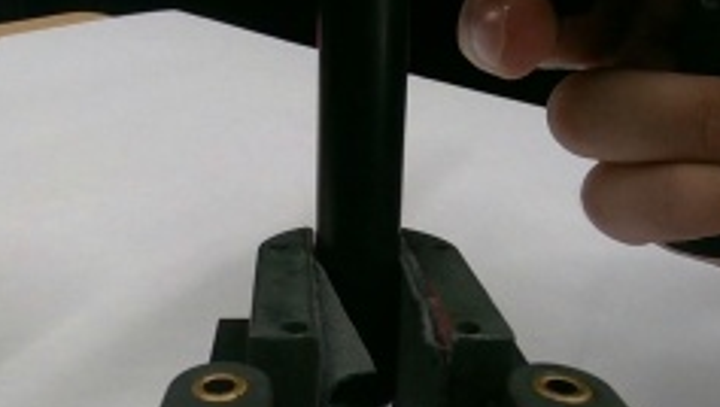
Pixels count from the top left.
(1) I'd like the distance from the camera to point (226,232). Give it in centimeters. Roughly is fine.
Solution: approximately 26 cm
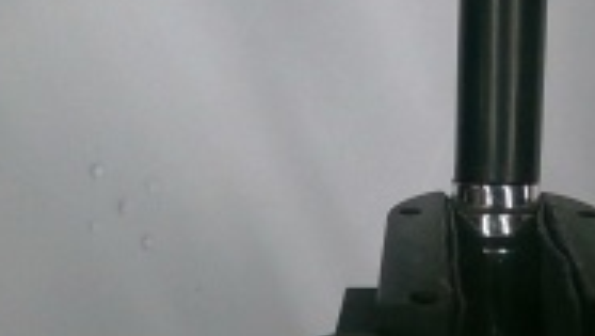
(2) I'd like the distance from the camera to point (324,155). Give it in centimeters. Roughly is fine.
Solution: approximately 18 cm
